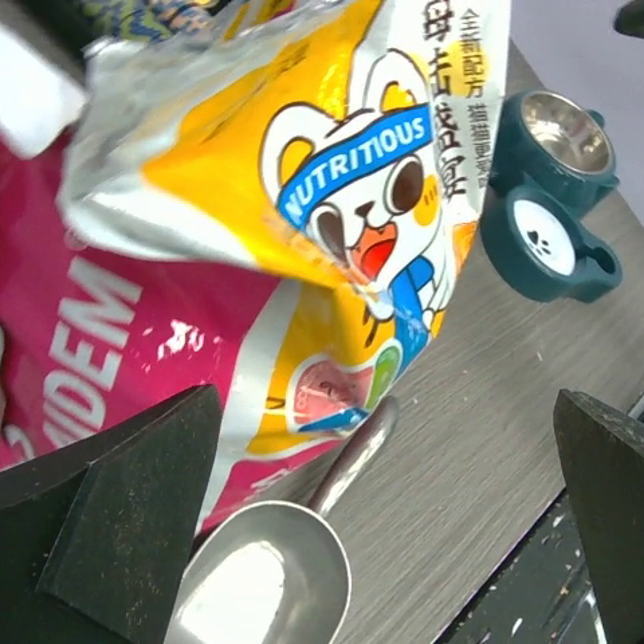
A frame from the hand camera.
The bag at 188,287, relative to the gripper: left side or right side? left
Is the metal scoop at 267,580 leftward or rightward of the gripper? left
If the hand keeps moving straight where it points, how far until the fingertips are level with the bag, in inches? Leave out the unit. 1.8
Would the hand remain short of the metal scoop at 267,580 following a 1 inch forward move along its axis? True or false? false
